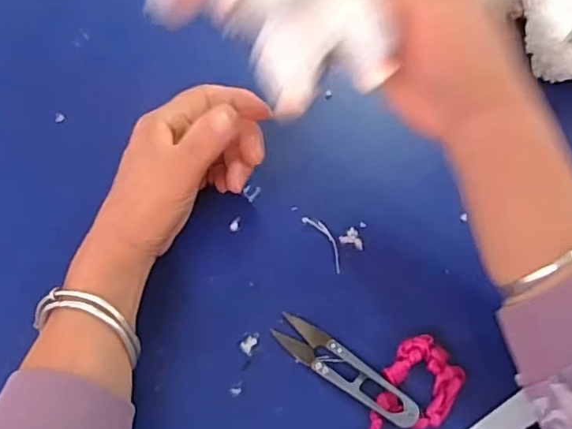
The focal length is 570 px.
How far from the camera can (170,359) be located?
37.0 cm

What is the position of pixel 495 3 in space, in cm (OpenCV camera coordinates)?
(16.5, -16.6, 45.6)

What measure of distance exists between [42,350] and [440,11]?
0.283 meters

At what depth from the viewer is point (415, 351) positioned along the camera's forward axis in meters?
0.356

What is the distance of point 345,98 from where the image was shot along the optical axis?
0.443 meters

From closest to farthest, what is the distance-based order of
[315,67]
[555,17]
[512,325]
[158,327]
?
[315,67] < [512,325] < [158,327] < [555,17]

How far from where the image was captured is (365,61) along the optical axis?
0.945ft

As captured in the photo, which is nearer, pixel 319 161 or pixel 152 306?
pixel 152 306

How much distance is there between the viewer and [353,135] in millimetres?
438

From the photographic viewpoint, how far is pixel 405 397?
1.161 ft

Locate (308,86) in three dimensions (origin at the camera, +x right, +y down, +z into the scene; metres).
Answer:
(0.011, -0.065, 0.290)

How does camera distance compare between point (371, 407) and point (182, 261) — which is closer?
point (371, 407)

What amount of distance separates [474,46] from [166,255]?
0.236m

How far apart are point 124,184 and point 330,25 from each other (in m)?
0.165

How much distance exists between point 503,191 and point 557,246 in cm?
4.0

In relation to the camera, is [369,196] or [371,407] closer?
[371,407]

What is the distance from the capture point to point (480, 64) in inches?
11.41

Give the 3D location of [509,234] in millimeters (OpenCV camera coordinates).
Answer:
(125, 11, 323)

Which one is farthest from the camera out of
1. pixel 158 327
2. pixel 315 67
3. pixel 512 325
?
pixel 158 327

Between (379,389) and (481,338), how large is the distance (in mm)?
73

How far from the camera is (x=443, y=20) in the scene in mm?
282

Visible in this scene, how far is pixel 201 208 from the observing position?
1.352 ft
